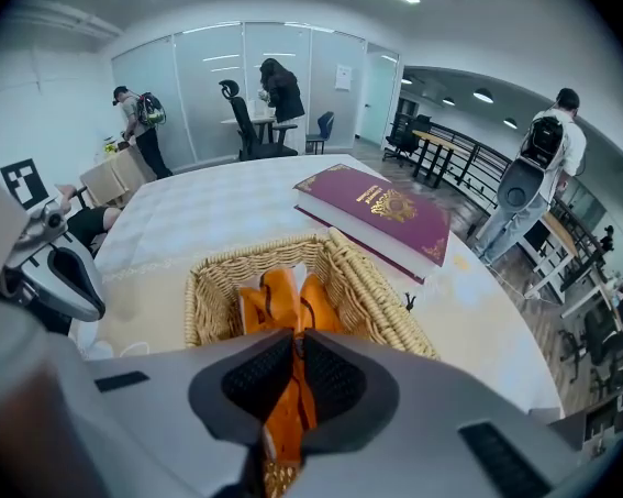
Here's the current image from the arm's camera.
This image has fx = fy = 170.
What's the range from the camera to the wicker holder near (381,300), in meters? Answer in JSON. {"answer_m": 0.113}
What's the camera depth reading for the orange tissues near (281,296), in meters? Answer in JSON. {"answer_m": 0.120}
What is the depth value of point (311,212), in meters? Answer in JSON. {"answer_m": 0.319}
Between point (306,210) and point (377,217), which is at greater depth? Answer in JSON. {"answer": "point (306,210)"}
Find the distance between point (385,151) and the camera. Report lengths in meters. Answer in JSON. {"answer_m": 3.487}
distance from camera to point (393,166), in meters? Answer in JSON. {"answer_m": 2.823}
